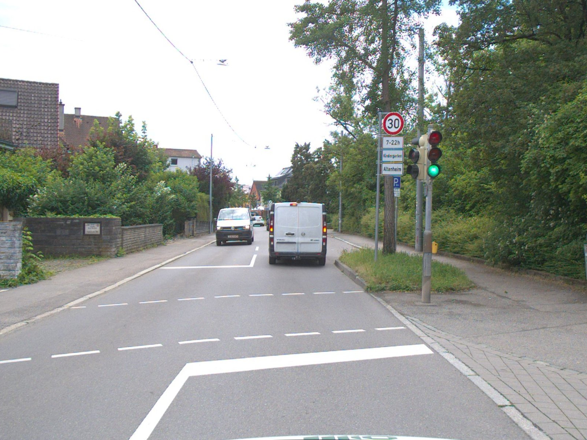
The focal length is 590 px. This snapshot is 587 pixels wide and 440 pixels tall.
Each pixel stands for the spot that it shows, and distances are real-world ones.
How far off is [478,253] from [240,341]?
13.7 metres

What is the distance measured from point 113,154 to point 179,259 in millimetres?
7182

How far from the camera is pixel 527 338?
7943mm

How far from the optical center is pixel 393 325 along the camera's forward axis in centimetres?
877

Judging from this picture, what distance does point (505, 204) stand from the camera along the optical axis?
17141mm

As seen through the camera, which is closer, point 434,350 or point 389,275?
point 434,350

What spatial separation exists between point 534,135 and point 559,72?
187cm

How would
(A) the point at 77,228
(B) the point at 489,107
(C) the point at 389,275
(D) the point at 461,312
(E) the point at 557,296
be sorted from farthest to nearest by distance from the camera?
(A) the point at 77,228, (B) the point at 489,107, (C) the point at 389,275, (E) the point at 557,296, (D) the point at 461,312

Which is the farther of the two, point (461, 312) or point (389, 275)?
point (389, 275)

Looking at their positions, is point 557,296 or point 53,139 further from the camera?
point 53,139

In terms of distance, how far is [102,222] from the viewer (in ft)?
67.1

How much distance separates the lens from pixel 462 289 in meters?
12.9

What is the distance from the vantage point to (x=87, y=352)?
22.9 ft

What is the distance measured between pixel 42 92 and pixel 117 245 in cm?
2588

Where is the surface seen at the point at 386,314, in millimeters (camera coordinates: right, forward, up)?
(1551, 9846, -1499)

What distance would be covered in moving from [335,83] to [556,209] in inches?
296

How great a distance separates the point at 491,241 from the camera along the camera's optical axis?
59.6 feet

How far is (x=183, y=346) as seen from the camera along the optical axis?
7203 millimetres

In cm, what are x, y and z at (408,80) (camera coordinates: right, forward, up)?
(336, 1724, 390)

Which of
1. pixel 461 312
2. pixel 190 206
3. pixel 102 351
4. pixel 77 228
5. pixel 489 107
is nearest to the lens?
pixel 102 351

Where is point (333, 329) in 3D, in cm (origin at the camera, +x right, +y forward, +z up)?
(57, 830, -147)

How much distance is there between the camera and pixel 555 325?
8.87m

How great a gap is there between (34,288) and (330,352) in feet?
28.0
